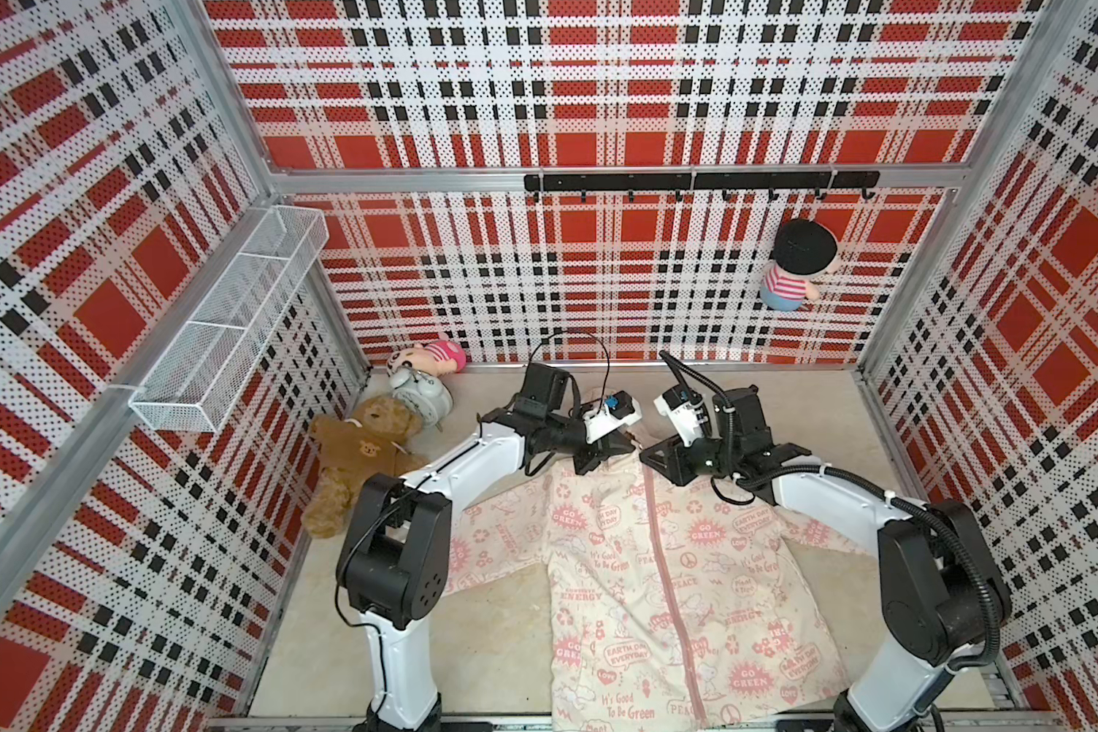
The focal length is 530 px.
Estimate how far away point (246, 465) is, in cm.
87.7
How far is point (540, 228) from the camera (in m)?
1.014
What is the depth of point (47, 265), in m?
0.561
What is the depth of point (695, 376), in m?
0.713
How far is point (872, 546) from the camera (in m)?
0.538
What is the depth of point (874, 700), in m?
0.622
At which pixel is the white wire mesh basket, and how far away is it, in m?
(194, 383), 0.697 m
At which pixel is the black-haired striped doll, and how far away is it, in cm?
(803, 248), 94.2 cm
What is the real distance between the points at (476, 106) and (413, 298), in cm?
42.5
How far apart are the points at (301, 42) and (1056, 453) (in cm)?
124.2
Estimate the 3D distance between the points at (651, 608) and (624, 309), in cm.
63.4
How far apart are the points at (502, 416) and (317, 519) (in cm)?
41.4
